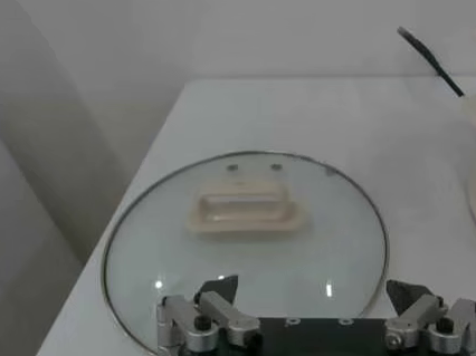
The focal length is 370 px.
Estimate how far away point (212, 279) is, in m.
0.33
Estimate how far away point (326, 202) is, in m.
0.41
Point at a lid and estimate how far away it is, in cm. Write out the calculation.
Position in the image: (260, 215)
Edges: (101, 269), (381, 219)
Size in pixels = √((381 - 101)² + (269 - 219)²) = 284 px
Physical size ≈ 28.0 cm
Depth = focal length × physical size / size in pixels = 370 × 28.0 / 284 = 36.5 cm
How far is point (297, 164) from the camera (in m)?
0.45
